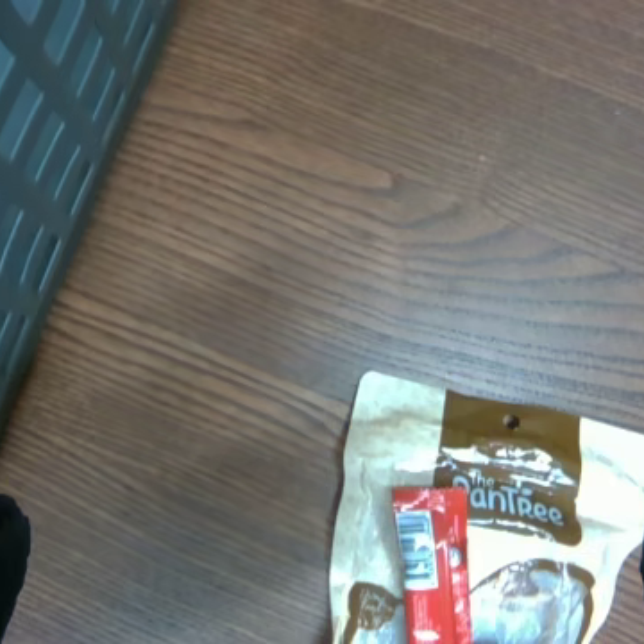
Q1. Check the distance from my fingertips to the snack bag located at <557, 473>. A rough figure will do. Write numbers in words.
A1. Twenty-two centimetres

Q2. What's the approach distance from the fingertips to the red stick pack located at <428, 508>? A rough figure will do. Write numbers in words.
A2. Thirteen centimetres

Q3. Is the red stick pack leftwards compared to the claw?
A3. Nope

